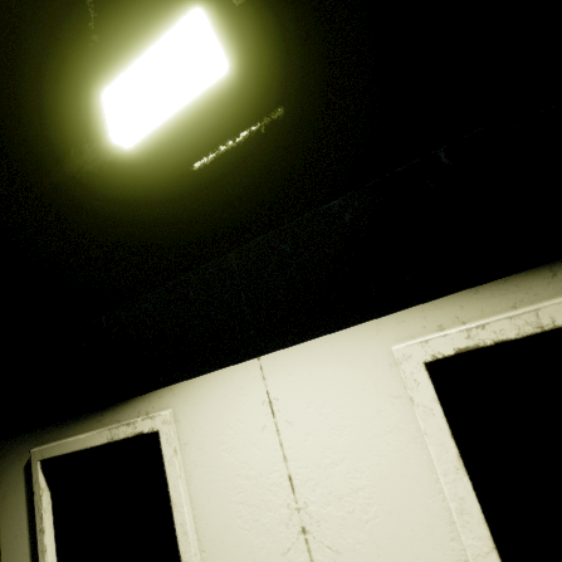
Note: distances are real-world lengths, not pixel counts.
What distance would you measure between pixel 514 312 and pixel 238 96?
0.82 m

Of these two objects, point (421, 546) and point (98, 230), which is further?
point (98, 230)

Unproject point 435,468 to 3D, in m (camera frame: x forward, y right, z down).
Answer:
(0.92, 0.32, 0.39)

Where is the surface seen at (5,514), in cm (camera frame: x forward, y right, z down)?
(173, -118, 98)

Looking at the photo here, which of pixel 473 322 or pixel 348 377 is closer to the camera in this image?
pixel 473 322

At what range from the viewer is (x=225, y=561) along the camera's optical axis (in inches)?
46.0

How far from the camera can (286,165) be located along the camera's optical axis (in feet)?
3.29

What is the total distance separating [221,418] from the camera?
1201 millimetres

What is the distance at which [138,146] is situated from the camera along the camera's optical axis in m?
1.11

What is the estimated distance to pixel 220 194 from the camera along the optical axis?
1.10 metres

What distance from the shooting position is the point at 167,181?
121cm

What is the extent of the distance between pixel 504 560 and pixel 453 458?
0.20 meters

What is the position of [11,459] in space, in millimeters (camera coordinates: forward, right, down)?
(1741, -1168, 762)

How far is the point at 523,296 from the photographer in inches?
33.4

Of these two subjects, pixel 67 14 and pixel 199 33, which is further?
pixel 67 14

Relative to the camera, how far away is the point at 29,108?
1.68 metres

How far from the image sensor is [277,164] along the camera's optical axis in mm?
1016

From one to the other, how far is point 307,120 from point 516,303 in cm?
62

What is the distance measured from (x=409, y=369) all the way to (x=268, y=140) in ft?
2.15

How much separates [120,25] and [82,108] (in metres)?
0.34

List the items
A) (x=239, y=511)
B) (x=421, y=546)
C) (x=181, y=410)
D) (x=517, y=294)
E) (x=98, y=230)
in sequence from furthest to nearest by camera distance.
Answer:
(x=98, y=230)
(x=181, y=410)
(x=239, y=511)
(x=421, y=546)
(x=517, y=294)

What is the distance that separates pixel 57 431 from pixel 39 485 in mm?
217

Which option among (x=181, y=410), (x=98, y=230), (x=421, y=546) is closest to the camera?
(x=421, y=546)
